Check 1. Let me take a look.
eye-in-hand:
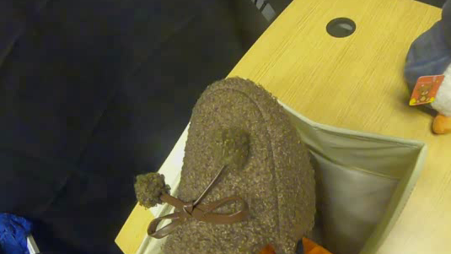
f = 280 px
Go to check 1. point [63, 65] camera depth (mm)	613
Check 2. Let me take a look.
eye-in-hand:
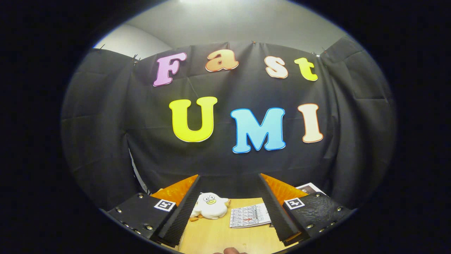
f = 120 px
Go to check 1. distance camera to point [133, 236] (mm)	500
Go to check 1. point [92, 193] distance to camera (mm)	919
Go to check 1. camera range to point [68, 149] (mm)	763
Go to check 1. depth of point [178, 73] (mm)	851
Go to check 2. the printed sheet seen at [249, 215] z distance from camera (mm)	409
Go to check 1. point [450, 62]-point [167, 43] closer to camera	point [450, 62]
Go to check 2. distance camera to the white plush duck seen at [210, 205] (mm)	436
